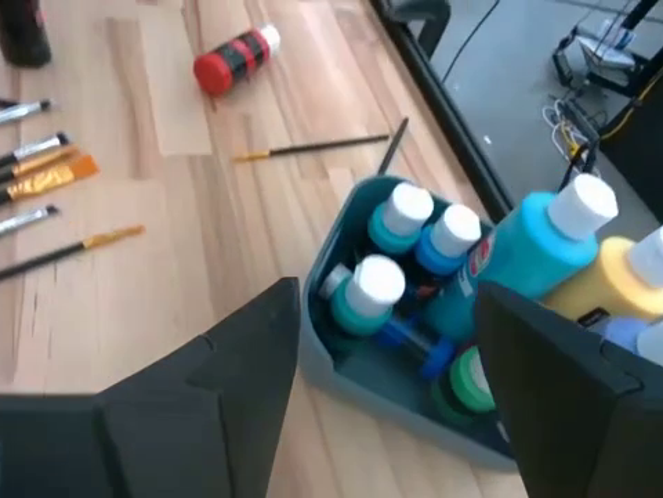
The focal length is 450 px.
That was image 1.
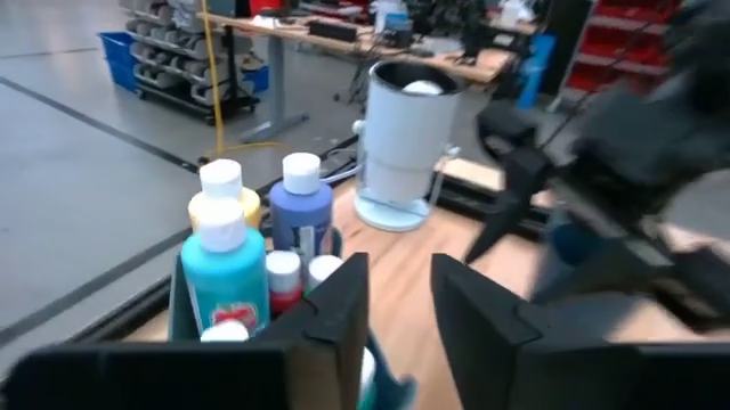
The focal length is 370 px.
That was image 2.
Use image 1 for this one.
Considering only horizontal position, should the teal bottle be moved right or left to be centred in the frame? left
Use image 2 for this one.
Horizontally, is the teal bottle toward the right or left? left
